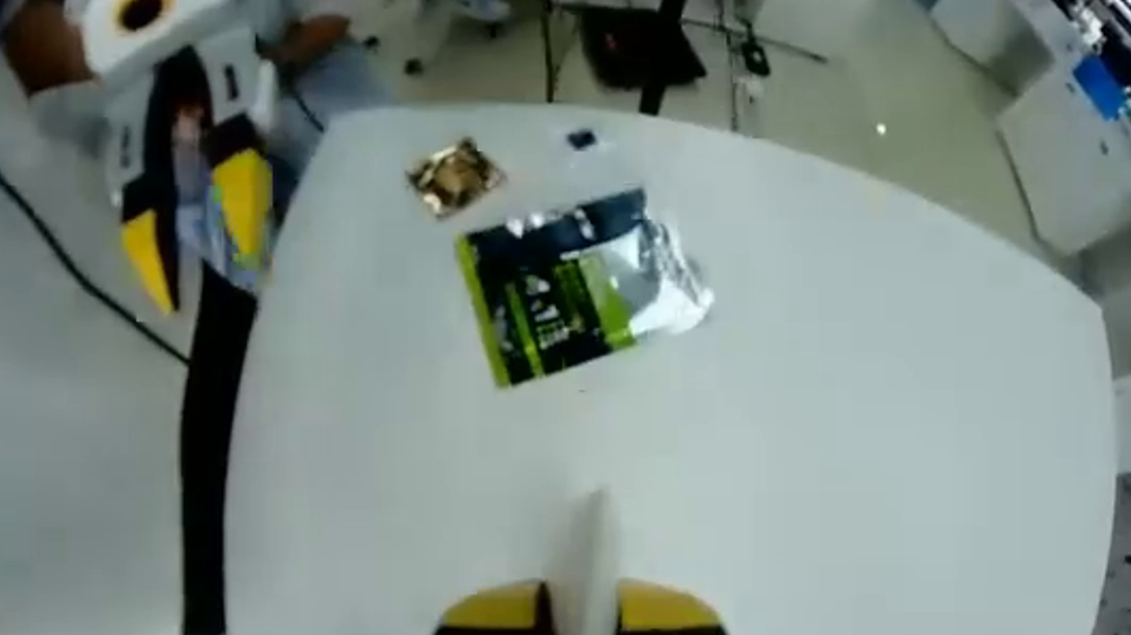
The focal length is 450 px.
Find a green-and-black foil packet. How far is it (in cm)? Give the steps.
Location: (574, 286)
Opposite edges: (476, 316), (680, 248)
Span in pixels = sqrt((680 - 476)**2 + (316 - 248)**2) = 215 px
True span ~ 15.2 cm
Distance = focal length * true span / span in pixels = 450 * 15.2 / 215 = 31.8 cm
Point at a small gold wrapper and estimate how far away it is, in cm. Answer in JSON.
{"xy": [454, 177], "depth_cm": 31.1}
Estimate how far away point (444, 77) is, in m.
1.184
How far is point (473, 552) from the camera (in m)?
0.265
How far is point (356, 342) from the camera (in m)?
0.286
